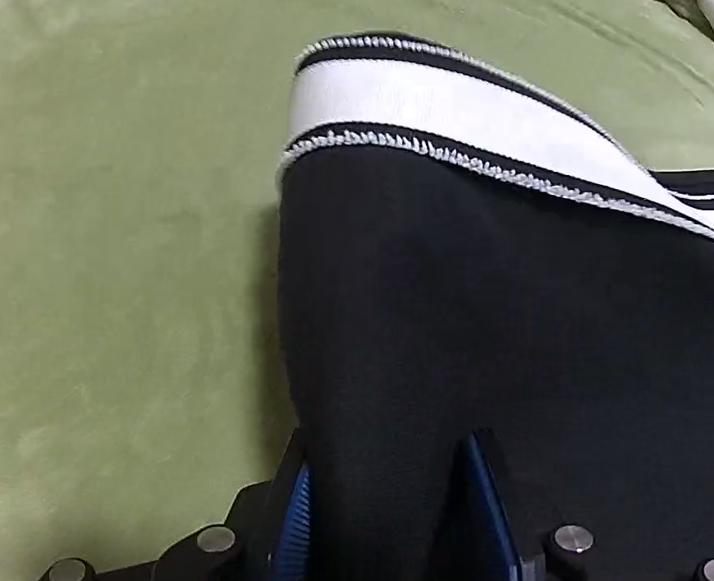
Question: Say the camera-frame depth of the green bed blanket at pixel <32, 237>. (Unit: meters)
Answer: ~0.192 meters.

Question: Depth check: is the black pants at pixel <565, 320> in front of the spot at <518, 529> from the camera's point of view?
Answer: No.

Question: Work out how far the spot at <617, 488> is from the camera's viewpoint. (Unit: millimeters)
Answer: ~129 millimeters.

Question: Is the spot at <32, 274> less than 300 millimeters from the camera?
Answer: Yes.

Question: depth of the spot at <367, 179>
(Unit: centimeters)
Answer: ~13.1 centimeters.

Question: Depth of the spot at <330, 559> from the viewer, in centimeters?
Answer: ~9.4 centimeters.

